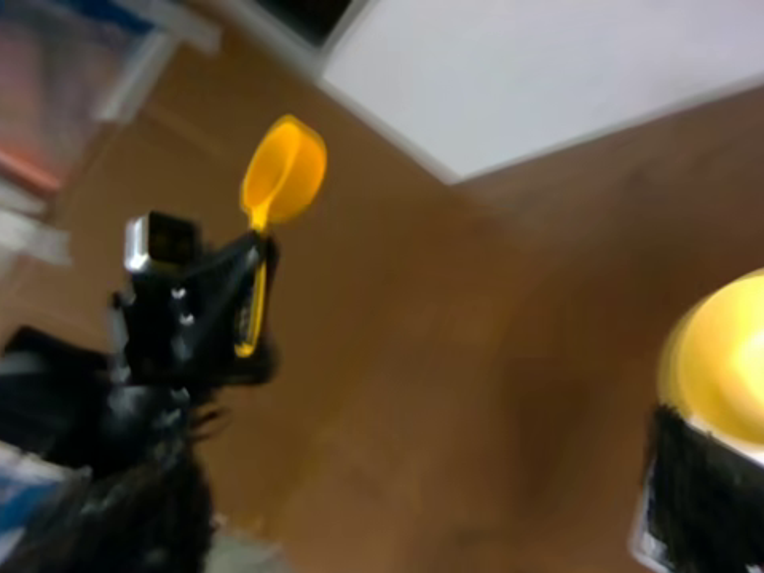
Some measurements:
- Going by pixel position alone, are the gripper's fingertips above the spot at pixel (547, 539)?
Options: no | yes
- yes
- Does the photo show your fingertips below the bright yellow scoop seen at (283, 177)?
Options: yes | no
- yes
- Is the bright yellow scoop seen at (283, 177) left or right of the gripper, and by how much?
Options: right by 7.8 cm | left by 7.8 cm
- left by 7.8 cm
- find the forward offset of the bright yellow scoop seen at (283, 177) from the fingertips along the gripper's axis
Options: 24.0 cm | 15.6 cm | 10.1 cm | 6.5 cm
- 24.0 cm
